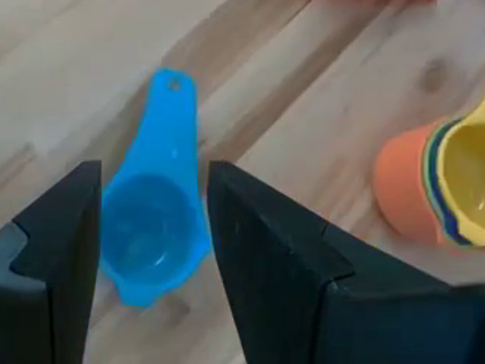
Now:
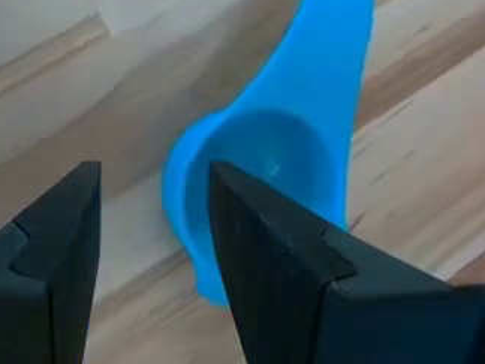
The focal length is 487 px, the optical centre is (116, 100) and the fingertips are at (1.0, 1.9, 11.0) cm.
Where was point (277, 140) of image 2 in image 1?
[150, 196]
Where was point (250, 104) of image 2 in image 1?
[125, 176]
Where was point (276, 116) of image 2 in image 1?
[144, 180]
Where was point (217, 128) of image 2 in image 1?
[108, 196]
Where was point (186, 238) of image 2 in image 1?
[112, 273]
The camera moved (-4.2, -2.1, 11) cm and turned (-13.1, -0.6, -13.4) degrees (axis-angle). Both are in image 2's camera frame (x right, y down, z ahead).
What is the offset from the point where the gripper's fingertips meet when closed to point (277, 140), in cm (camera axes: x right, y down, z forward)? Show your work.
In image 1: (150, 196)
Lens distortion: small
Without the rotation = (150, 196) rotated by (13.1, 0.6, 13.4) degrees = (144, 90)
Shift in x = 144 - 277 = -133 px
Pixels from centre = 144 - 116 = 28 px
Depth = (focal length * move right - pixels from centre * move ahead) / shift = (487 * (-4.2) - 28 * 11) / (-133) = (-2045.4 - 308) / (-133) = -2353.4 / (-133) = 17.7 cm
Right of the camera = (x - centre x) * depth / focal length = (277 - 116) * 17.7 / 487 = 5.9 cm
Down from the camera = (y - centre y) * depth / focal length = (140 - 100) * 17.7 / 487 = 1.5 cm
From the fingertips = (right, down, depth) - fingertips = (5.9, 1.5, 17.7) - (1.0, 1.9, 11.0) = (4.9, -0.4, 6.7) cm
Between the fingers? no
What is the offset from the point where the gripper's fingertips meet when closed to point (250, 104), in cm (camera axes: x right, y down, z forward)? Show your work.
In image 1: (125, 176)
Lens distortion: small
Without the rotation = (125, 176) rotated by (13.1, 0.6, 13.4) degrees = (125, 66)
Shift in x = 125 - 250 = -125 px
Pixels from centre = 125 - 116 = 9 px
Depth = (focal length * move right - pixels from centre * move ahead) / shift = (487 * (-4.2) - 9 * 11) / (-125) = (-2045.4 - 99) / (-125) = -2144.4 / (-125) = 17.2 cm
Right of the camera = (x - centre x) * depth / focal length = (250 - 116) * 17.2 / 487 = 4.7 cm
Down from the camera = (y - centre y) * depth / focal length = (104 - 100) * 17.2 / 487 = 0.1 cm
From the fingertips = (right, down, depth) - fingertips = (4.7, 0.1, 17.2) - (1.0, 1.9, 11.0) = (3.7, -1.8, 6.2) cm
Between the fingers? no
